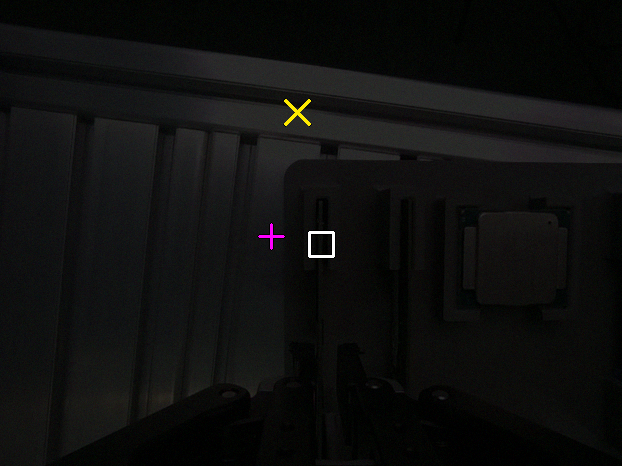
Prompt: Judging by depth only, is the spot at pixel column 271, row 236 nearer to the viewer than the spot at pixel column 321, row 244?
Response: no

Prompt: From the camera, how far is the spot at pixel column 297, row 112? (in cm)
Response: 19.0 centimeters

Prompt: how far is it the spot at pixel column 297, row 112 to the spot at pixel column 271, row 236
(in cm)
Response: 6.3 centimeters

